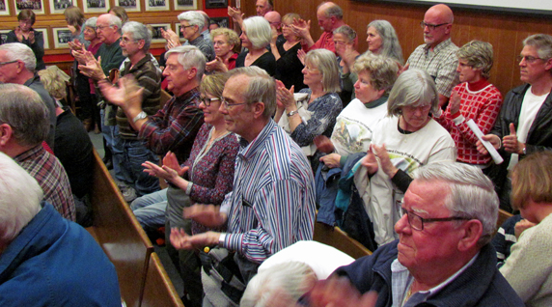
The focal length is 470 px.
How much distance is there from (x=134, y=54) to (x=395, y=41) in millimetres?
2535

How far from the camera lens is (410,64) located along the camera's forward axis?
4.40m

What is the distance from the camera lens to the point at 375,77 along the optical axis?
9.94 ft

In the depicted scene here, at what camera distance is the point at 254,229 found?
200cm

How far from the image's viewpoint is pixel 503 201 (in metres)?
3.40

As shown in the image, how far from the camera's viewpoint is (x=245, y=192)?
204cm

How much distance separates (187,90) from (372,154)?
1401 mm

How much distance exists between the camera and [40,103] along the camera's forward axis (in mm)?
2253

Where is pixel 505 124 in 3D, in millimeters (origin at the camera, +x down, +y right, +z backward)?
(-209, 1628, -3369)

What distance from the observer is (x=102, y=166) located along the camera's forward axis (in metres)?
3.48

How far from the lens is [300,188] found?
193 cm

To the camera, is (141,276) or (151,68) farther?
(151,68)

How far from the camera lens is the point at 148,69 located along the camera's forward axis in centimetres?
428

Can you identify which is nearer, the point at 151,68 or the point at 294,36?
the point at 151,68

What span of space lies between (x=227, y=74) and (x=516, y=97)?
210cm

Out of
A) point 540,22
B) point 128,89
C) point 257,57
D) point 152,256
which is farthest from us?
point 257,57

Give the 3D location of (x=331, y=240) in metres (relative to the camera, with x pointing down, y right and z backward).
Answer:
(0.52, 0.33, -2.82)

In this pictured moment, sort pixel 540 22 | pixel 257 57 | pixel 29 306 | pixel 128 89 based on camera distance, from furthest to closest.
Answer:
pixel 257 57
pixel 540 22
pixel 128 89
pixel 29 306

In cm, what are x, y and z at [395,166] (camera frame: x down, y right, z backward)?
(7, 65, -259)

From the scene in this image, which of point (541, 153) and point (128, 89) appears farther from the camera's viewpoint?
point (128, 89)

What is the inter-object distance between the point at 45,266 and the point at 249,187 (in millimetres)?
842

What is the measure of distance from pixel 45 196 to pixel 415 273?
1.70 m

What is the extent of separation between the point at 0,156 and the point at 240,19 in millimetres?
4982
